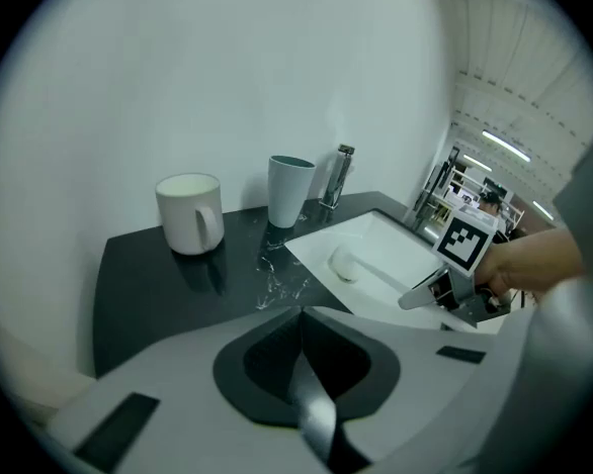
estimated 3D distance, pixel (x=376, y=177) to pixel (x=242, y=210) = 74.0 cm
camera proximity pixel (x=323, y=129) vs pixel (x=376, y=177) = pixel (x=323, y=129)
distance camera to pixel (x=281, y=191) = 25.9 cm
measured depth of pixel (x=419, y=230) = 50.4 cm
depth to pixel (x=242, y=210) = 33.4 cm
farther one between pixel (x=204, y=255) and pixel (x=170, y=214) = pixel (x=204, y=255)
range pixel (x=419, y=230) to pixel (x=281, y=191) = 57.2 cm
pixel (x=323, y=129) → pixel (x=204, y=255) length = 40.8 cm
